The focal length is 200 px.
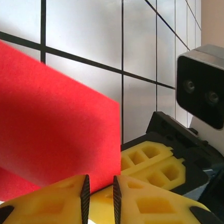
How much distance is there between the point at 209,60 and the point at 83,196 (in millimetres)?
98

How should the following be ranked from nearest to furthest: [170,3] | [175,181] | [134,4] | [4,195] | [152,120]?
[4,195]
[175,181]
[152,120]
[134,4]
[170,3]

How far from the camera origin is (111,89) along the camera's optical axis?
18.7cm

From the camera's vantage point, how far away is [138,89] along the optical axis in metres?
0.24

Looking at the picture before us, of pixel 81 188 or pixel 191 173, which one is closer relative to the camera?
pixel 81 188

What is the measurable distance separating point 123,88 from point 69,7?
93 mm

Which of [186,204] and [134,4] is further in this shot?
[134,4]

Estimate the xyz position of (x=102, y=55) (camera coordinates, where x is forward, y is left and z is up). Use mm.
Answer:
(175, 8, 49)

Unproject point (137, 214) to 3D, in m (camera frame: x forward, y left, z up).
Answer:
(0.061, -0.007, -0.031)

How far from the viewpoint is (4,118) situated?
8.5cm

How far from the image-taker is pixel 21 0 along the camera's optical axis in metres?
0.11

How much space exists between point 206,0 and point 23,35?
0.77m

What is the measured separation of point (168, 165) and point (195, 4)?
22.09 inches

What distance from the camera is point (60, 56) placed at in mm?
132

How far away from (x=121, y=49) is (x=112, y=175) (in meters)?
0.13

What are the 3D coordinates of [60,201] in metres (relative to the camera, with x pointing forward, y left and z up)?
(0.070, 0.018, -0.031)

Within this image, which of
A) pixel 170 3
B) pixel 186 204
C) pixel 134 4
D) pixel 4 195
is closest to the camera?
pixel 186 204

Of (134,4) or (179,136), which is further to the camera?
(134,4)

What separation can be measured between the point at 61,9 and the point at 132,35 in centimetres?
10.8

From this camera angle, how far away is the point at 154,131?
180mm

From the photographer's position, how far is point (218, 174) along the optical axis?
134mm

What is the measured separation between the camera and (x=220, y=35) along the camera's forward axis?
0.68 meters

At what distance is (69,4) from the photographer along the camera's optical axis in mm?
138
